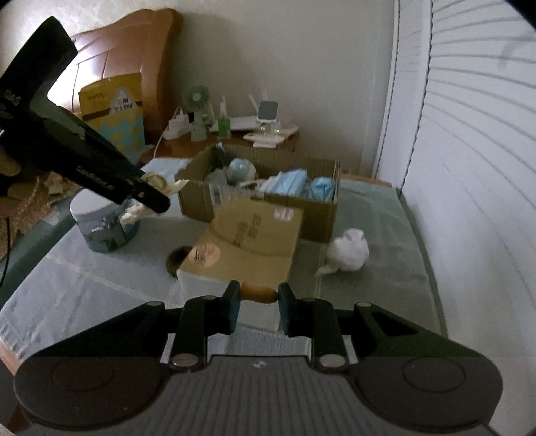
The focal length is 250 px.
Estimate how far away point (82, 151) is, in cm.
12.3
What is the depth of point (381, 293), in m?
0.253
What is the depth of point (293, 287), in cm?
26.8
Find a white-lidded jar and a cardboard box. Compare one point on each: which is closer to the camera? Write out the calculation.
White-lidded jar: pixel (95, 215), depth: about 27.3 cm
Cardboard box: pixel (250, 241), depth: about 23.8 cm
Compare the depths: 23.8 < 27.3
Closer to the camera: cardboard box
